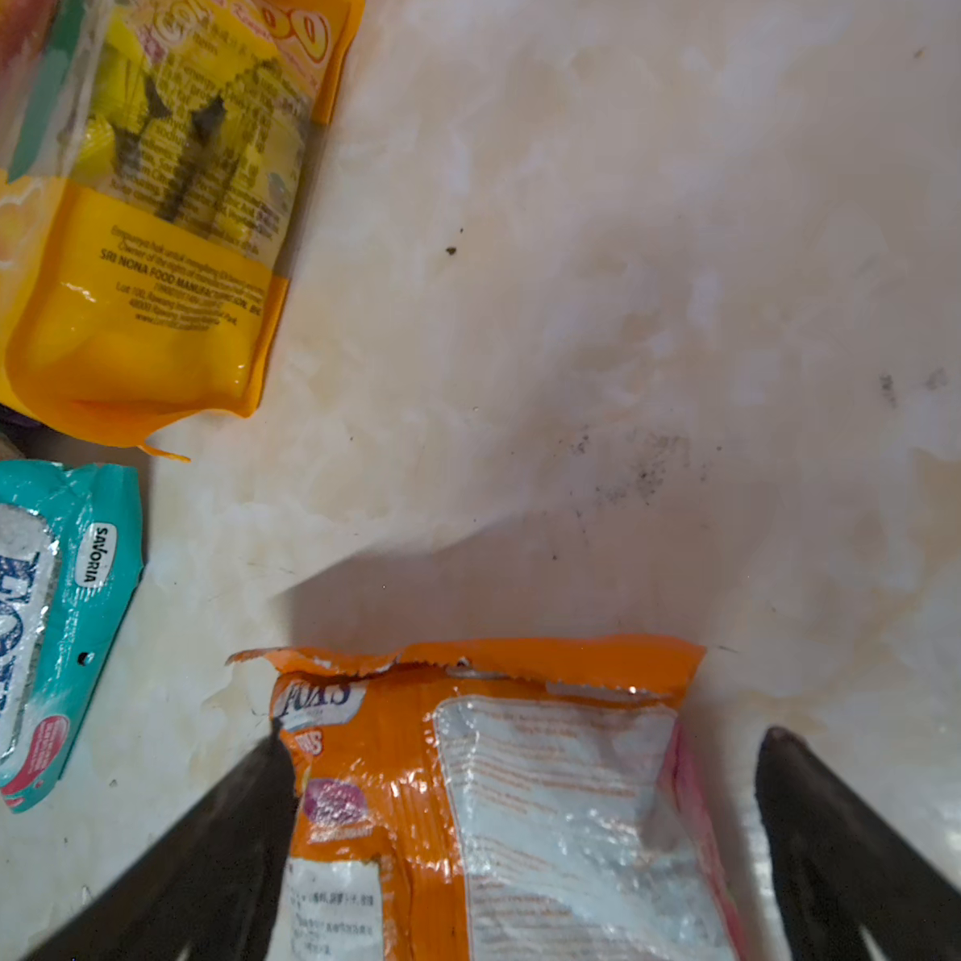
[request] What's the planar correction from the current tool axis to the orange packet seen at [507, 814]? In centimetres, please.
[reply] left by 0.2, then down by 3.6
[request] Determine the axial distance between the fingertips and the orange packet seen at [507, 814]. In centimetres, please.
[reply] 1.3
